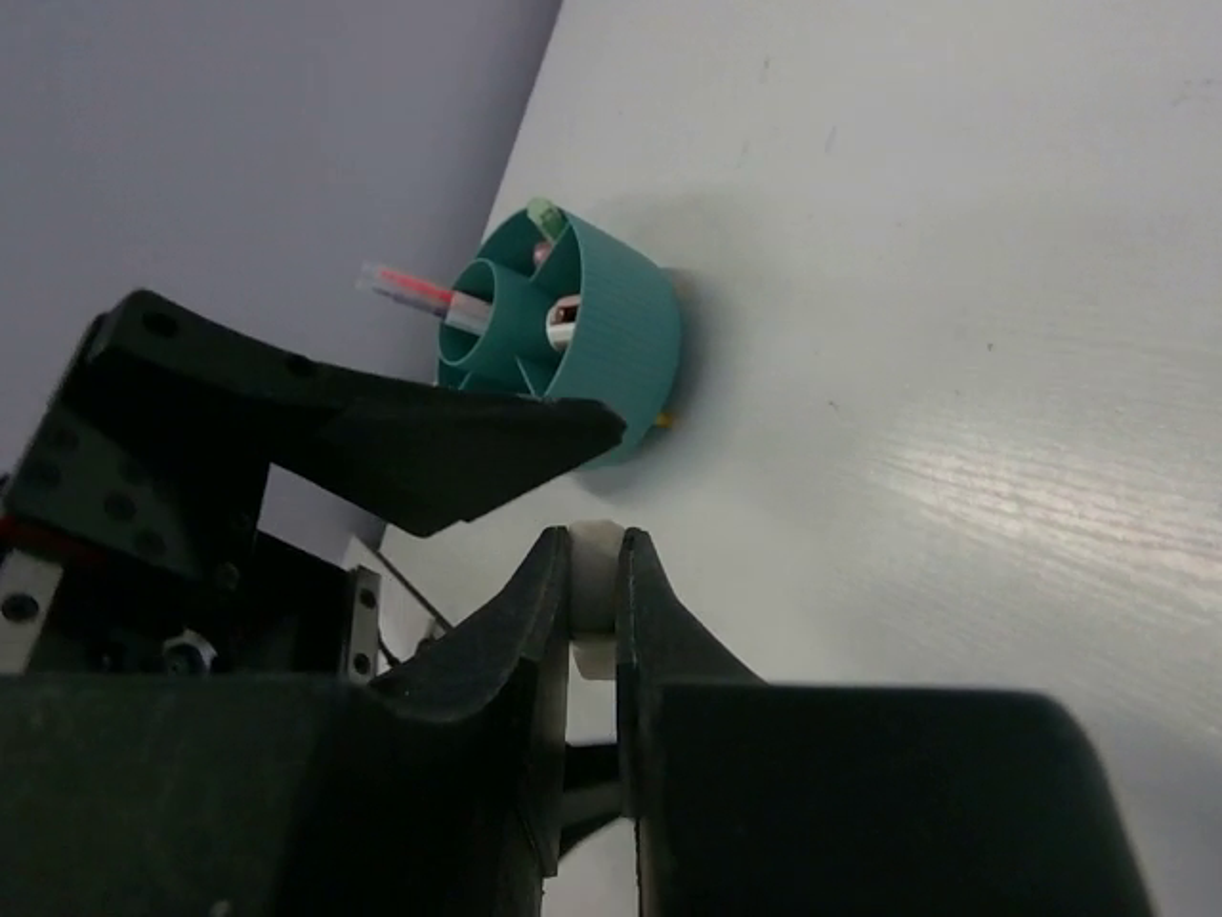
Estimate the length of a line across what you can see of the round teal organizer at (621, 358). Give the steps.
Real size ≈ 13.9 cm
Edges: (461, 275), (671, 388)
Size in the image = √((671 - 461)² + (388 - 275)²) = 238 px
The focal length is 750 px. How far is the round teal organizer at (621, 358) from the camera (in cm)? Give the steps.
Distance = focal length · real size / size in the image = 750 · 13.9 / 238 = 43.8 cm
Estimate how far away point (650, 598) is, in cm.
10.4
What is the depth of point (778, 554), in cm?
37.0
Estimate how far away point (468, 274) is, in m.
0.434
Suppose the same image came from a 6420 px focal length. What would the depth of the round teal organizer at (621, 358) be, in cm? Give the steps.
Distance = focal length · real size / size in the image = 6420 · 13.9 / 238 = 374.9 cm
